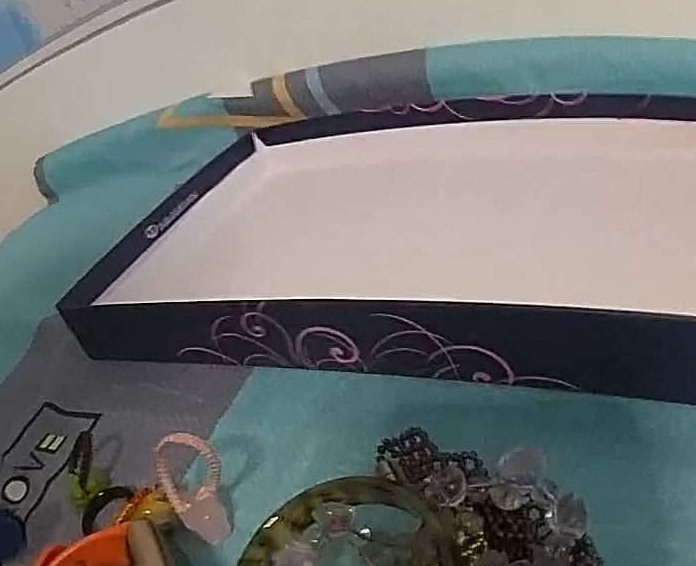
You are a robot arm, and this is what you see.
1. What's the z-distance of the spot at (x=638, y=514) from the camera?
about 12.9 cm
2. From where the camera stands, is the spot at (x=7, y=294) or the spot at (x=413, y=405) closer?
the spot at (x=413, y=405)
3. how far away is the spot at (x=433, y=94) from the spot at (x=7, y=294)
about 32.6 cm
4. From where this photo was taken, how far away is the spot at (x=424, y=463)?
about 15.0 cm
